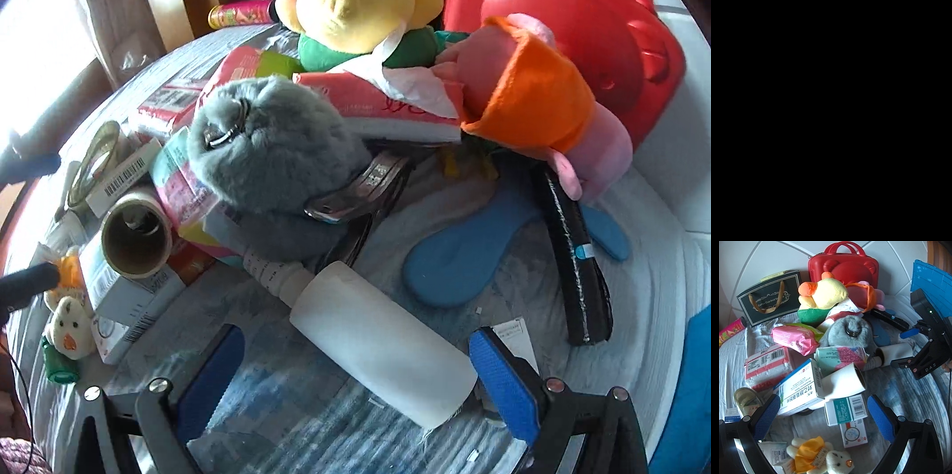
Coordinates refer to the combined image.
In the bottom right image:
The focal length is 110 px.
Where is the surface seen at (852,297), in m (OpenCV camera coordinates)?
(0.051, -0.172, 0.285)

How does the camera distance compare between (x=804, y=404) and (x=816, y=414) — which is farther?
(x=816, y=414)

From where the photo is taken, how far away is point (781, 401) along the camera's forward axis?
166 mm

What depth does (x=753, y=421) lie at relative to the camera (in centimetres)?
5.4

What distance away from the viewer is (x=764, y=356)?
213mm

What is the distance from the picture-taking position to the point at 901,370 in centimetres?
24.3

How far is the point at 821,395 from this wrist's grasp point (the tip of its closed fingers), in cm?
1.5

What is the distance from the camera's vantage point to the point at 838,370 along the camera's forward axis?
17.7 cm

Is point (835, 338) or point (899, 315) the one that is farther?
point (899, 315)

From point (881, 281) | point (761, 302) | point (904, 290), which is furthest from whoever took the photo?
point (904, 290)

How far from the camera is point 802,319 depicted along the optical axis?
279 mm

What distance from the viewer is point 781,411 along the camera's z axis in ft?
0.513

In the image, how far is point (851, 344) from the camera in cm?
18.3

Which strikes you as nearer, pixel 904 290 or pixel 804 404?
pixel 804 404

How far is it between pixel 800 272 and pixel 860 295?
340 millimetres

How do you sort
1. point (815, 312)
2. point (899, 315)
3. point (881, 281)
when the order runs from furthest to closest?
point (881, 281), point (899, 315), point (815, 312)

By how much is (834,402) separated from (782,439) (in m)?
0.134

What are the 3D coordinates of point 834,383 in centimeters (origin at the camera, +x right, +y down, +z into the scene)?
(-0.1, 3.6, 15.2)

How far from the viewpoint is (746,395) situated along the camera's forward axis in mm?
168

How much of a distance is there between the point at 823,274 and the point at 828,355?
206 millimetres

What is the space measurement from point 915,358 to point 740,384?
1.359 ft

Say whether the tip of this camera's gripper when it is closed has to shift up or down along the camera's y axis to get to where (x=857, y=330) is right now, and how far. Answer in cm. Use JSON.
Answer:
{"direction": "up", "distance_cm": 8.7}

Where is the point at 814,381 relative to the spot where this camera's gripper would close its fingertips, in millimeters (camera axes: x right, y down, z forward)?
(-16, -9, 19)

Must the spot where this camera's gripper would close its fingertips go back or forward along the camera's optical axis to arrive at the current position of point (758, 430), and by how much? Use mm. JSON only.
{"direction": "back", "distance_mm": 76}

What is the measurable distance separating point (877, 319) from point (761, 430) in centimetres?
41.4

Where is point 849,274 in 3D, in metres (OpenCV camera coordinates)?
(0.060, -0.308, 0.325)

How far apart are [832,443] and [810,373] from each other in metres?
0.134
